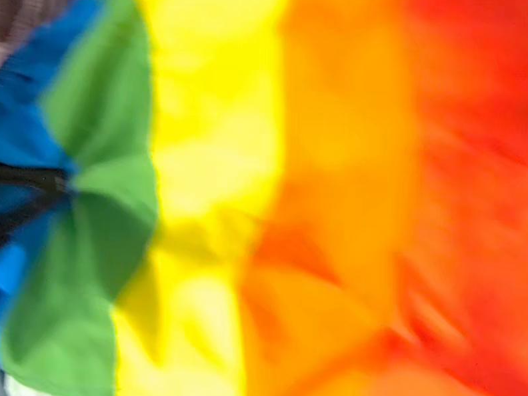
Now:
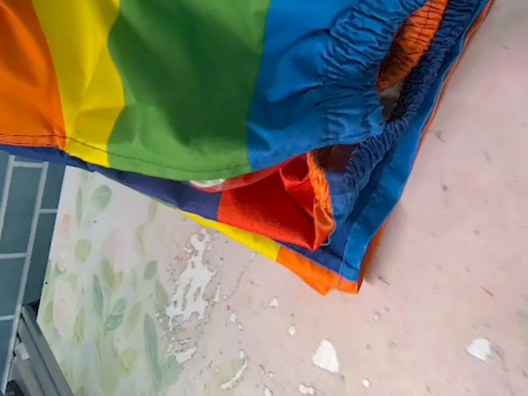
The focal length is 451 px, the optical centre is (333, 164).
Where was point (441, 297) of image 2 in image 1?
hidden
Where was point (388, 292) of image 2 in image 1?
hidden
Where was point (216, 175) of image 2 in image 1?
moved
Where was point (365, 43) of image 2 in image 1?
moved
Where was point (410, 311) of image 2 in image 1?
hidden
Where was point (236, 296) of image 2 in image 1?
hidden
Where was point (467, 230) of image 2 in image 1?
hidden
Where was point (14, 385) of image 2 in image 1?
out of view
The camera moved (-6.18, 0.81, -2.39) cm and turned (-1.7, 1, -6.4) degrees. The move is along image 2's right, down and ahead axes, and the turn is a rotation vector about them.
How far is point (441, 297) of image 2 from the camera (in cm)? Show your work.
Same point in image 1: hidden, so can't triangulate
Estimated depth ~ 22.9 cm
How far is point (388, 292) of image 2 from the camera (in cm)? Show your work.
Same point in image 1: hidden, so can't triangulate
Estimated depth ~ 25.0 cm
